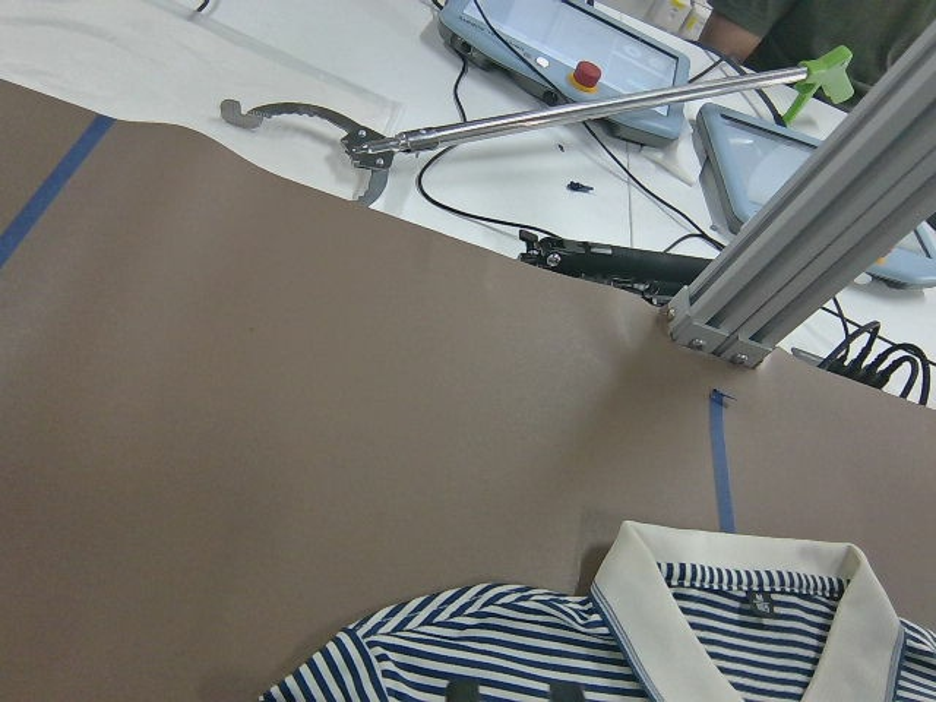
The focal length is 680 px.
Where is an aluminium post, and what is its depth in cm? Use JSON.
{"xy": [790, 249], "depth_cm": 37.7}
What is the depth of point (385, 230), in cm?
42.1
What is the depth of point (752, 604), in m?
0.353
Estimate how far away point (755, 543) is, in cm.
37.6
